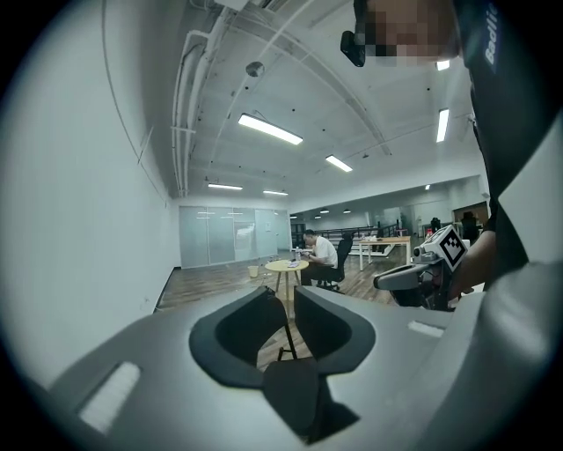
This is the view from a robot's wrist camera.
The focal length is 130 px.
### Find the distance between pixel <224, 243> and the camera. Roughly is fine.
About 494cm

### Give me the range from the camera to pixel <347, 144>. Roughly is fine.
About 329cm

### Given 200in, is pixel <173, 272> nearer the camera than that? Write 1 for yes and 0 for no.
1

